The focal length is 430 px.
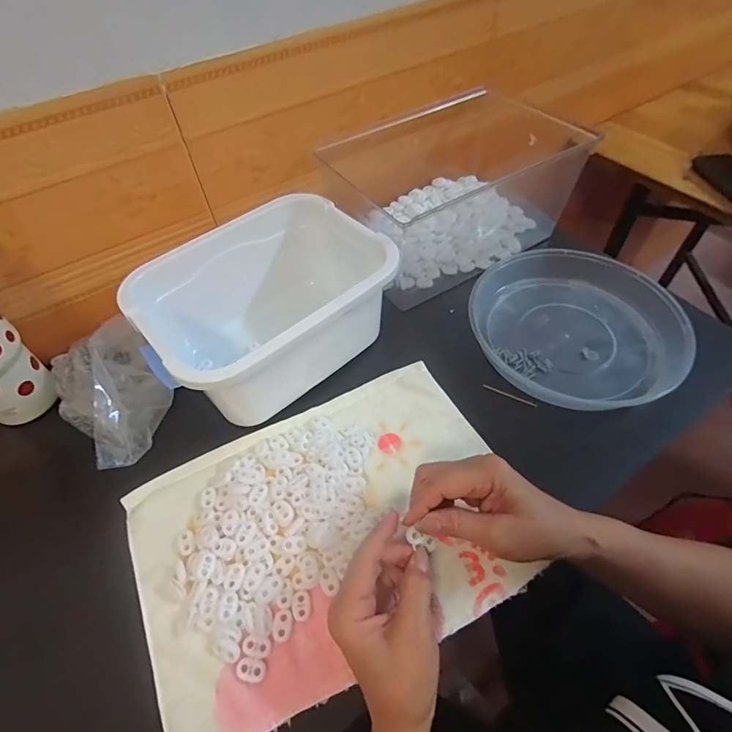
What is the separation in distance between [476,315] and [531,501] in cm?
24.8

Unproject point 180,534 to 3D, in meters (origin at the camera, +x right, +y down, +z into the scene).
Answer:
(-0.171, 0.155, 0.392)

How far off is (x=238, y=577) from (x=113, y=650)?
208mm

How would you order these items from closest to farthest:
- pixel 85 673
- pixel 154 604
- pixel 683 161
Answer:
pixel 154 604 < pixel 85 673 < pixel 683 161

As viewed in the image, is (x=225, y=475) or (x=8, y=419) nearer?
(x=225, y=475)

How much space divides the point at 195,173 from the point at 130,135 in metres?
0.073

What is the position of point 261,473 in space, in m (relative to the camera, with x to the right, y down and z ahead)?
(-0.101, 0.105, 0.414)

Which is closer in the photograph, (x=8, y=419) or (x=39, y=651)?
(x=39, y=651)

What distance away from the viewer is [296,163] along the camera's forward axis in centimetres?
54.9

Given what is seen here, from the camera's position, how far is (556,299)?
0.567 m

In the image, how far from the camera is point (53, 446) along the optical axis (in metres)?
0.499

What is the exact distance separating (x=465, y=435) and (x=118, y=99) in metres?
0.474

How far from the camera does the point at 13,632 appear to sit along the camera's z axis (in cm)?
37.1

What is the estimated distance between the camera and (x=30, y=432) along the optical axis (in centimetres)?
48.6

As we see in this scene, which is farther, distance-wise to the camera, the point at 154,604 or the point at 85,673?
the point at 85,673

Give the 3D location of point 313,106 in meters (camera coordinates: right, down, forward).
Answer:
(-0.063, -0.313, 0.514)

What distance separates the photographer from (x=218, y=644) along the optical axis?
0.329 metres

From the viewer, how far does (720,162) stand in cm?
73.1

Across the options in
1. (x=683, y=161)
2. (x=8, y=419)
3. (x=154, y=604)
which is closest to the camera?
(x=154, y=604)

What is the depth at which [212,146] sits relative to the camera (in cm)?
48.1

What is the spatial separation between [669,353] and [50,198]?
68.5 cm

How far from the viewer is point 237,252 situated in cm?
49.8

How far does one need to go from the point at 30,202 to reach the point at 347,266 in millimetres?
328
